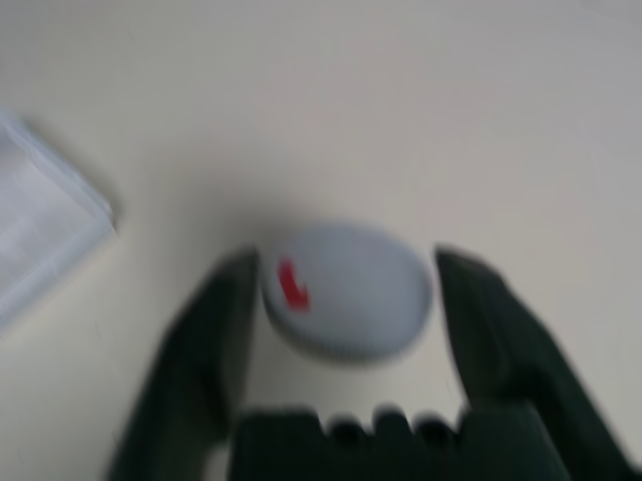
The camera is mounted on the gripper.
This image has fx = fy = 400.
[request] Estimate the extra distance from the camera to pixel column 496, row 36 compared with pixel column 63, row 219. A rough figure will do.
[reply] 58 millimeters
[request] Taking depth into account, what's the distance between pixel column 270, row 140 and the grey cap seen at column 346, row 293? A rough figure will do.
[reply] 174 millimeters
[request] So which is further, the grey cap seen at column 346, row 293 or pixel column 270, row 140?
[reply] Pixel column 270, row 140
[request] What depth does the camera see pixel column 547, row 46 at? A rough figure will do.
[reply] 289 millimeters
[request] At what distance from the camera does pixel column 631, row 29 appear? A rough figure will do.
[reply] 293 millimeters
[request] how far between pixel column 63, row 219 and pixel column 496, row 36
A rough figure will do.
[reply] 328 millimeters
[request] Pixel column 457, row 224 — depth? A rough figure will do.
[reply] 222 millimeters
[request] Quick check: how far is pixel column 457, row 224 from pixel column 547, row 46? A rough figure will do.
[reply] 176 millimeters
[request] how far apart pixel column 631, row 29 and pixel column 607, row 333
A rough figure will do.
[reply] 245 millimeters
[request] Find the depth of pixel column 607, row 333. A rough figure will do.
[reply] 192 millimeters
